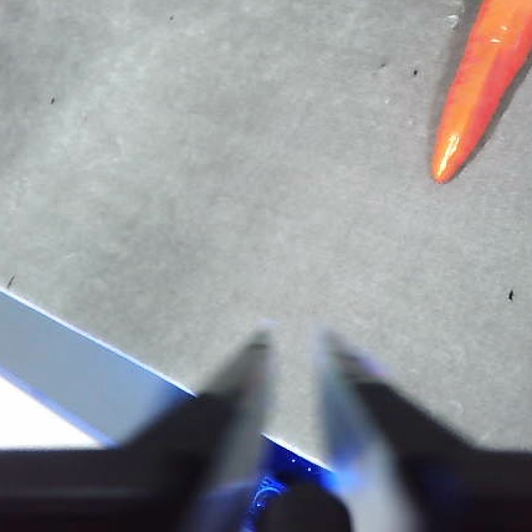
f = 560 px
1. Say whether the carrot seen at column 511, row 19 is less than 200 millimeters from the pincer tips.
no
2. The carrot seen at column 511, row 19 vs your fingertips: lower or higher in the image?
higher
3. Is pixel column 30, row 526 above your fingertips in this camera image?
no
